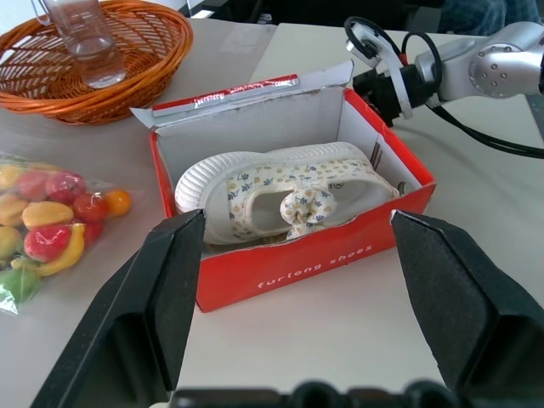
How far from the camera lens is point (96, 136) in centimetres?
40.7

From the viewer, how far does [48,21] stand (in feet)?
1.334

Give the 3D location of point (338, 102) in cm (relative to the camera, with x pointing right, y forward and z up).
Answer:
(6.4, 32.3, 10.0)

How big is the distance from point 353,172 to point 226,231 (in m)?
0.105

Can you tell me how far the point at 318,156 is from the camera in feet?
0.863

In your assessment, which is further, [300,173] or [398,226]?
[300,173]

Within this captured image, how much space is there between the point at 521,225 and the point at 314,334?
20.8 cm

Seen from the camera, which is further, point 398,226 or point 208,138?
point 208,138

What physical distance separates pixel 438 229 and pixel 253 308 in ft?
0.678

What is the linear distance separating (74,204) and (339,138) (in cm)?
26.0

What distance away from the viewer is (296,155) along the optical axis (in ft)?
0.868

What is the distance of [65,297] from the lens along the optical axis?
28.4 cm

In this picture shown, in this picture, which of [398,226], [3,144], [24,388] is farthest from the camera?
[3,144]

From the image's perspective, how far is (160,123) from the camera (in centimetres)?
29.5

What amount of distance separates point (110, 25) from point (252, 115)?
1.131 ft

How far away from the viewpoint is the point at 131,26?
492 millimetres

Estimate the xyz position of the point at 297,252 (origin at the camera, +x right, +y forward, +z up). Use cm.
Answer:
(1.7, 23.5, -3.4)

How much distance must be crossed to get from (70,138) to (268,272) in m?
0.324

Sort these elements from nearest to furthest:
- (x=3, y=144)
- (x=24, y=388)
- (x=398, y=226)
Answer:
(x=398, y=226) → (x=24, y=388) → (x=3, y=144)

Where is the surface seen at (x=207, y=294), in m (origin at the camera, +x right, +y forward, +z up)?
(-0.046, 0.239, -0.064)

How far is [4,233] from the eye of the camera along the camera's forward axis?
26.7cm

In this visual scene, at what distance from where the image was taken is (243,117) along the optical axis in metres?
0.307
